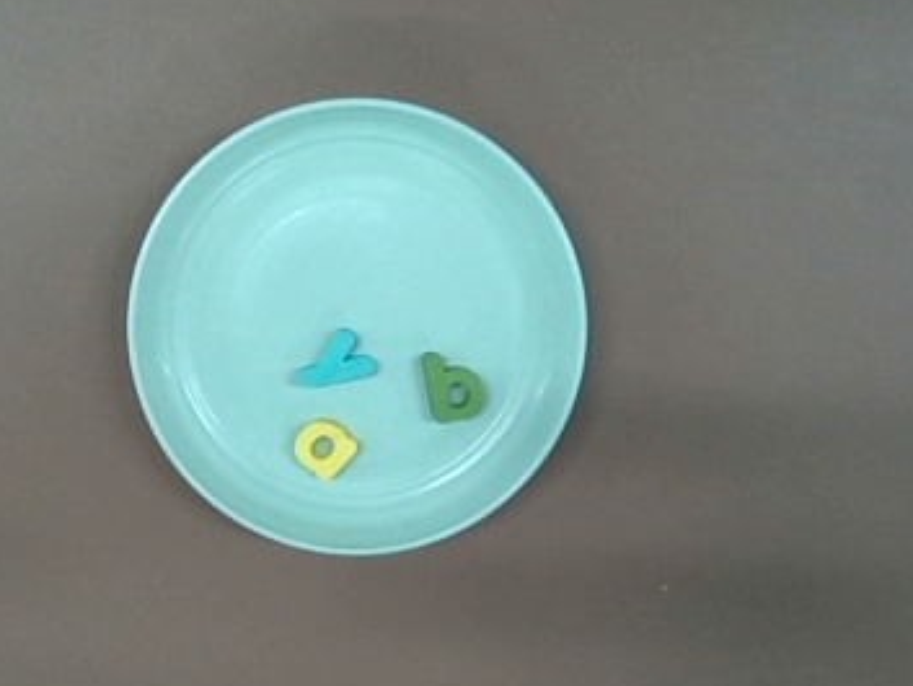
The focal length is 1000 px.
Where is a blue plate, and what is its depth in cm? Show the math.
Pixel: (371, 221)
Edge pixels: (128, 326), (585, 326)
Size in pixels = 585 - 128 = 457 px
Actual size ≈ 19.8 cm
Depth = focal length * actual size / size in pixels = 1000 * 19.8 / 457 = 43.3 cm
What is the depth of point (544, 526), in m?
0.475
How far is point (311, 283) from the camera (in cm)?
45.1
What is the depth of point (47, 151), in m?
0.449
